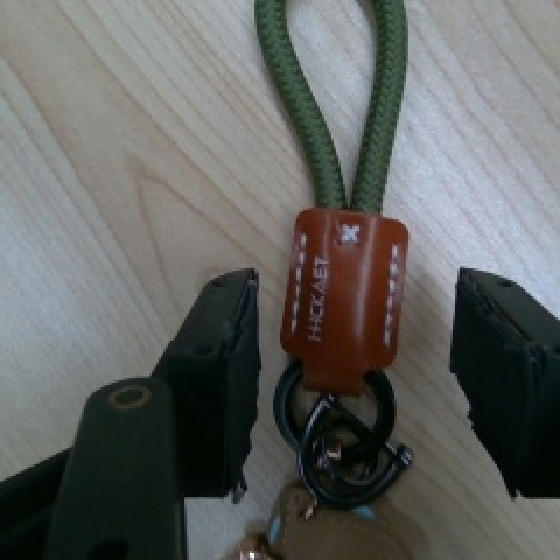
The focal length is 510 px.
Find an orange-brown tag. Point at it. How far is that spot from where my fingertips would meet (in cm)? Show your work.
Where the fingertips would meet: at (354, 309), depth ≈ 11.2 cm
Orange-brown tag: at (341, 320), depth ≈ 10.7 cm
Ahead = object depth - fingertip depth = 10.7 - 11.2 = -0.5 cm
Right of the fingertips ≈ -0.3 cm
Down from the fingertips ≈ 0.2 cm
Straight-line distance = √(ahead² + right² + down²) = √((-0.5)² + (-0.3)² + 0.2²) = 0.6 cm
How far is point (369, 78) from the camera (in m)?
0.119
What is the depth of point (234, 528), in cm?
12.3
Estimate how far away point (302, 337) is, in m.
0.109
